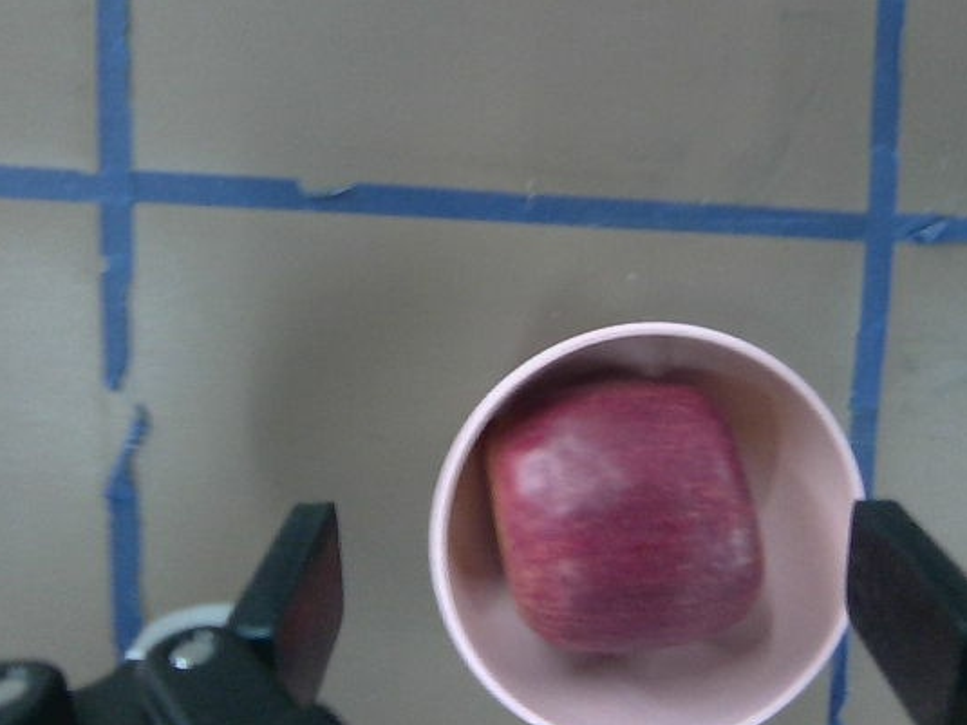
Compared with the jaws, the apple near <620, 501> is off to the right.
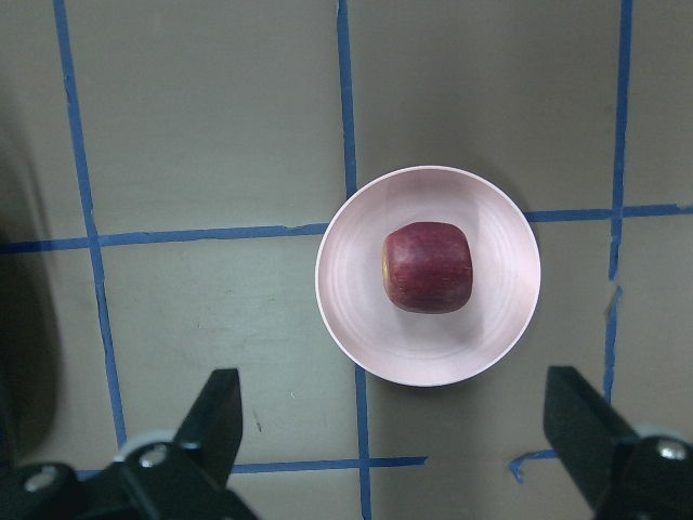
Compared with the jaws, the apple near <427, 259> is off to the right.
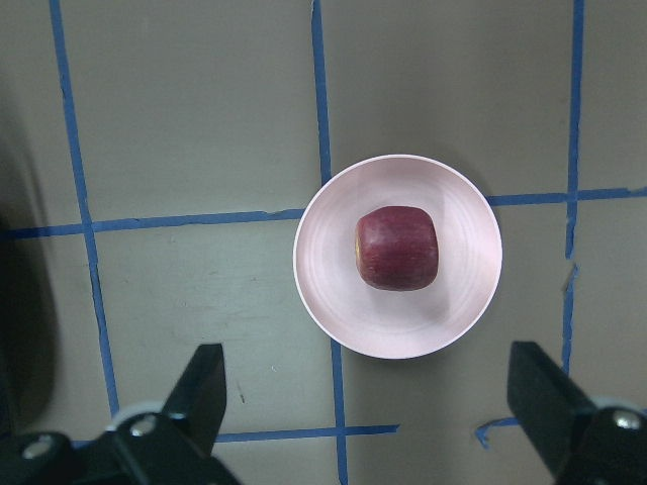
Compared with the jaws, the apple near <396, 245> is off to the right.
